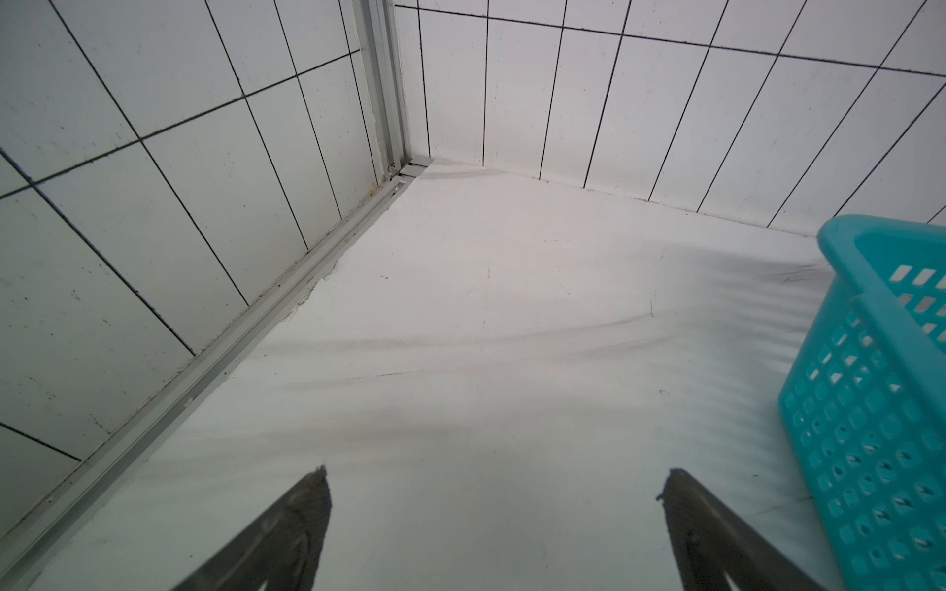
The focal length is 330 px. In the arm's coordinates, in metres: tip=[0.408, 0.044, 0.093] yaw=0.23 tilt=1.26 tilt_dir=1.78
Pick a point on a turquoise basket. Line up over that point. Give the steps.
Turquoise basket: pixel (862, 401)
Spot straight below the gripper: (474, 546)
Offset right in the image ~ 0.165 m
Offset up in the image ~ 0.039 m
Image right, in the arm's axes = (cos(yaw), sin(yaw)) = (cos(0.23), sin(0.23)) = (0.974, 0.228)
Image up, in the arm's axes = (-sin(yaw), cos(yaw)) = (-0.228, 0.974)
Move = offset right * image right + offset up * image up = 0.165 * (0.974, 0.228) + 0.039 * (-0.228, 0.974) = (0.152, 0.076) m
Target = tip + move = (0.408, 0.044) + (0.152, 0.076) = (0.560, 0.120) m
Length of the move = sqrt(0.152**2 + 0.076**2) = 0.170 m
Lined up to begin with (within 0.02 m)? 0.170 >= 0.02, so no
